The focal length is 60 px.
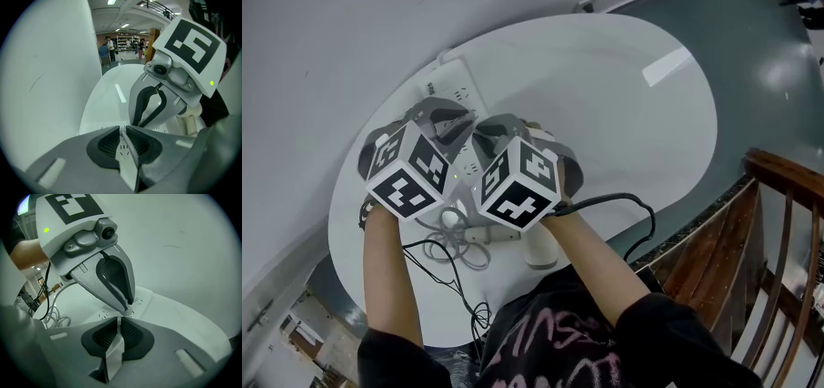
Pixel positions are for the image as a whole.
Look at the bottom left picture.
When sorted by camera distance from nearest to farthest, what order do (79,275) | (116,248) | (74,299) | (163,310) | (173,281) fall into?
(79,275) < (116,248) < (163,310) < (173,281) < (74,299)

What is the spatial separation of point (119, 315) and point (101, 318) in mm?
42

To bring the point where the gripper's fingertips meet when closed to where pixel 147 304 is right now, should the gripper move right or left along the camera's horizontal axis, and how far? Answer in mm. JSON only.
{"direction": "right", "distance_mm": 77}

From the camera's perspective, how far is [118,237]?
161 millimetres

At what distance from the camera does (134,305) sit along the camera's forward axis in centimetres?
13.4

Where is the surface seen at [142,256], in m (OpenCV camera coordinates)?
(0.070, -0.111, 0.167)

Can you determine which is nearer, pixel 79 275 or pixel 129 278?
pixel 79 275

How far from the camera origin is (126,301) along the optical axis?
0.380ft

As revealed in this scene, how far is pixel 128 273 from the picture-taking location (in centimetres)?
11.0

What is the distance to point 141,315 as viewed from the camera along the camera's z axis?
119 millimetres

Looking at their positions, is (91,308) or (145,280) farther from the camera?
(145,280)

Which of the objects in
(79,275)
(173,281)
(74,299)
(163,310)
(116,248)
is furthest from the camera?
(74,299)

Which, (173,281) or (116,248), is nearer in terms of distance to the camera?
(116,248)

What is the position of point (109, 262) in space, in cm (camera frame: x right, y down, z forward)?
(-2.4, -5.6, 10.7)

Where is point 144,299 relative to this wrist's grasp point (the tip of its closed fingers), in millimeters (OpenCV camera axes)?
(68, -30, 37)

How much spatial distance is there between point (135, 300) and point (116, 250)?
123 mm

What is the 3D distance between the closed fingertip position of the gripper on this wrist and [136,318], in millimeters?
39

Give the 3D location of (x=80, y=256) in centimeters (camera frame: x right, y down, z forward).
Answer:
(-6.0, -5.0, 6.6)

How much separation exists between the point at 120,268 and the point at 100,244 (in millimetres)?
58

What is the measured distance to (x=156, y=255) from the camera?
5.65 inches

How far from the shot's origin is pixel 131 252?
0.17m

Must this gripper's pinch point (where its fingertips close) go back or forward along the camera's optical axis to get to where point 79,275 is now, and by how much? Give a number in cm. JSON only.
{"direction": "back", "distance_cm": 3.7}

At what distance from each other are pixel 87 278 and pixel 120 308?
76 mm

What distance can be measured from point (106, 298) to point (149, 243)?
19.3cm

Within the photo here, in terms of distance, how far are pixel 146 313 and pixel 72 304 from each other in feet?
0.96

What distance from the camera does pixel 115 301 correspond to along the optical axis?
9.8 cm

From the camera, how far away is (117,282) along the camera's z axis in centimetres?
12.2
